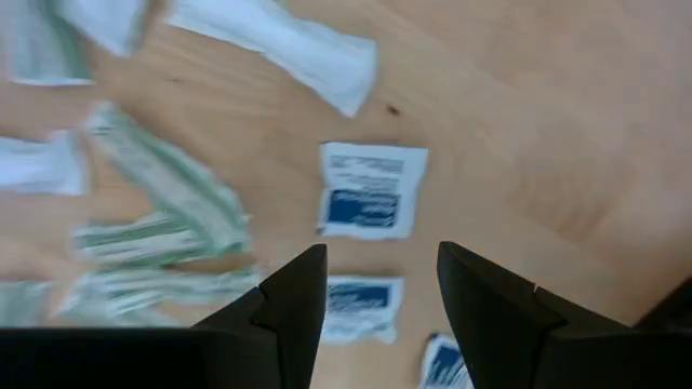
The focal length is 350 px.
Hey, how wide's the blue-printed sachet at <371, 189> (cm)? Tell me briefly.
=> Edge to edge, the blue-printed sachet at <371, 189> spans 4.6 centimetres.
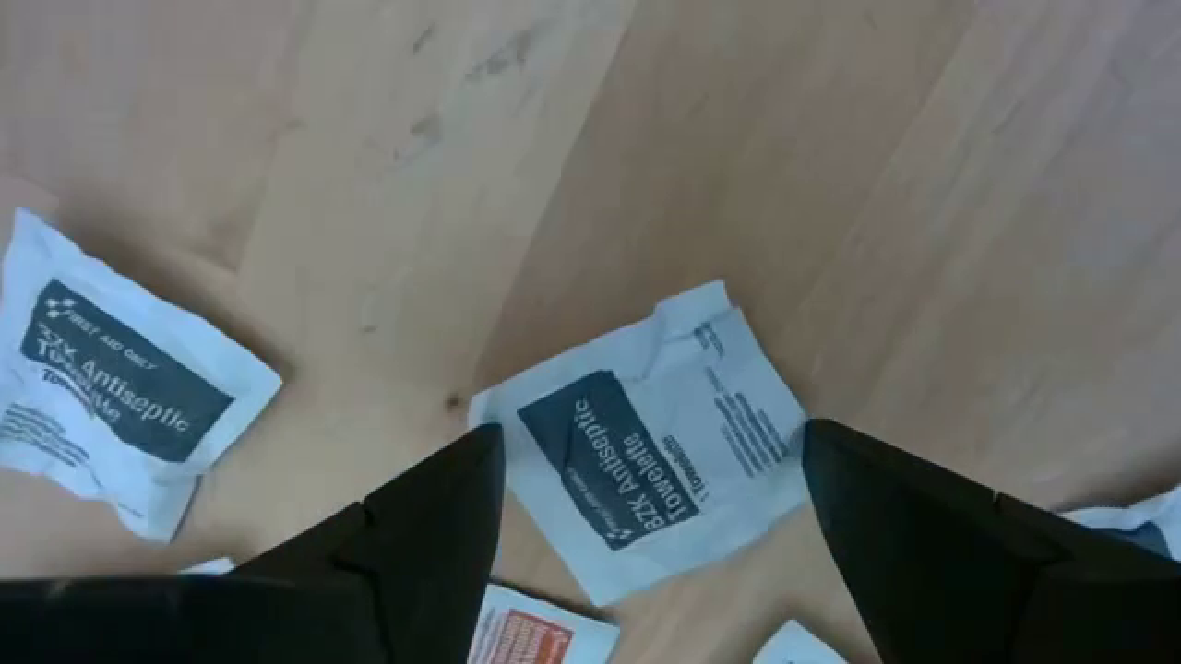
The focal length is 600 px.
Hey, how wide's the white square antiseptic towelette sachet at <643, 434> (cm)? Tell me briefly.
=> Edge to edge, the white square antiseptic towelette sachet at <643, 434> spans 5.6 centimetres.
